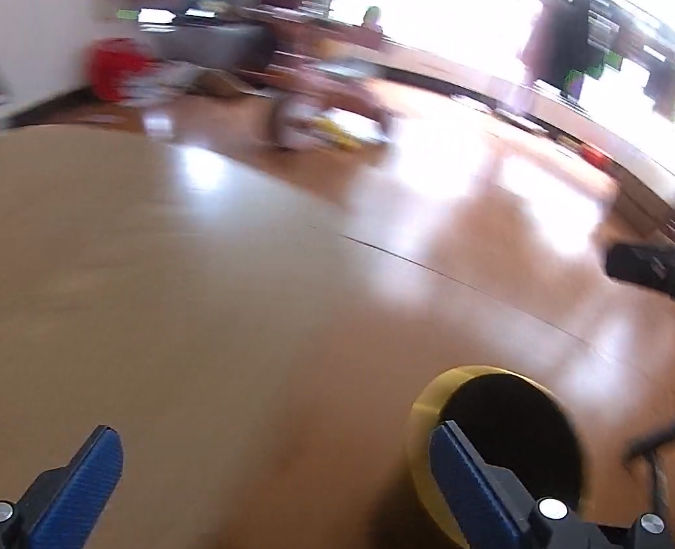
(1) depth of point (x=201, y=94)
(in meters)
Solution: 1.944 m
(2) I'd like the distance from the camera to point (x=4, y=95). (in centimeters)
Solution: 77.6 cm
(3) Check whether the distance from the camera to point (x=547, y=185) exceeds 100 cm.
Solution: yes
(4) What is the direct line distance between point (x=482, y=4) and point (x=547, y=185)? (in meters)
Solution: 1.607 m
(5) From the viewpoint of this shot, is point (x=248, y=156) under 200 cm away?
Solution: yes
